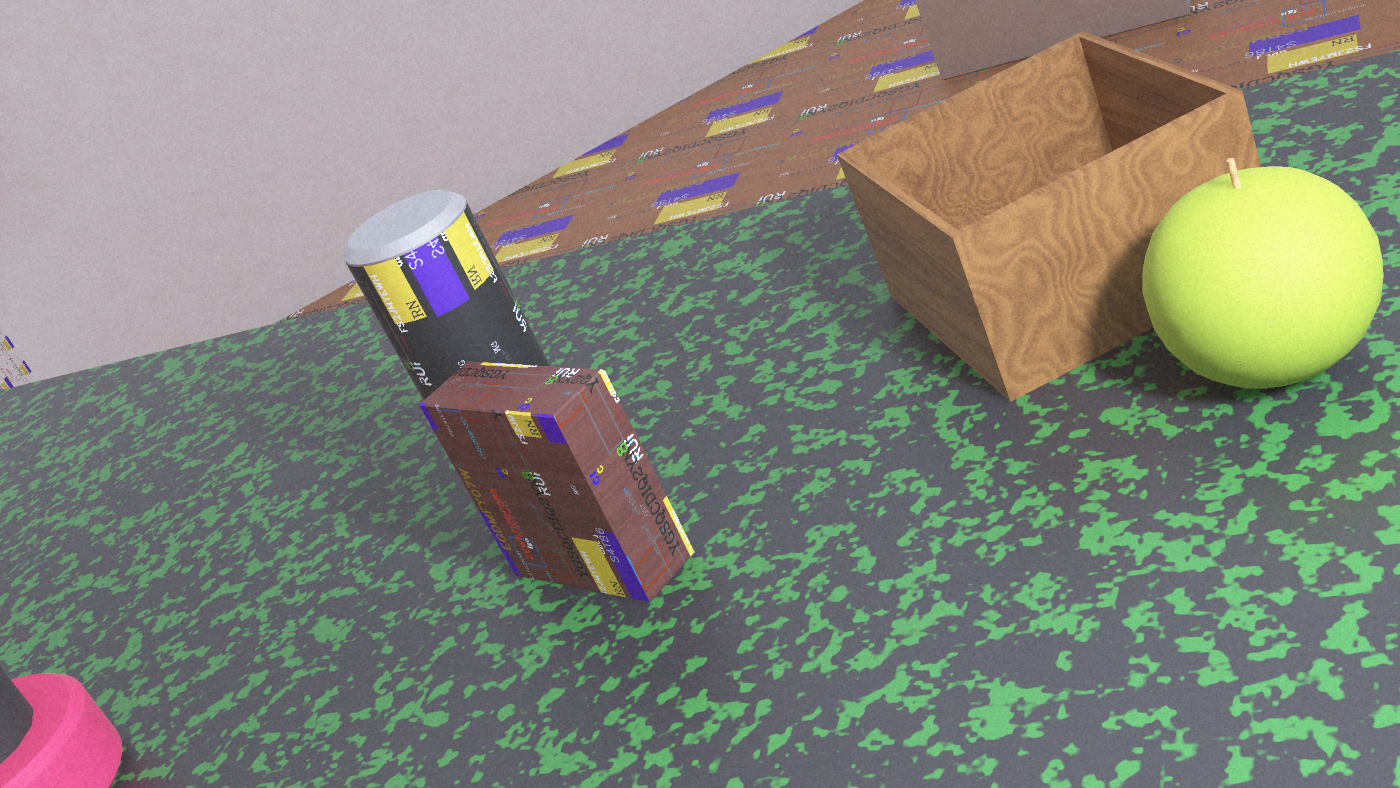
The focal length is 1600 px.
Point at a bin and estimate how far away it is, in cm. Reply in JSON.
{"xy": [1060, 238], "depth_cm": 58.3}
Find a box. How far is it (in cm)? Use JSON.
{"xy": [559, 476], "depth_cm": 56.8}
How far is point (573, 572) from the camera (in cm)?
60.6
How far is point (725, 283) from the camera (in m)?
0.79
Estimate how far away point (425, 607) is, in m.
0.64
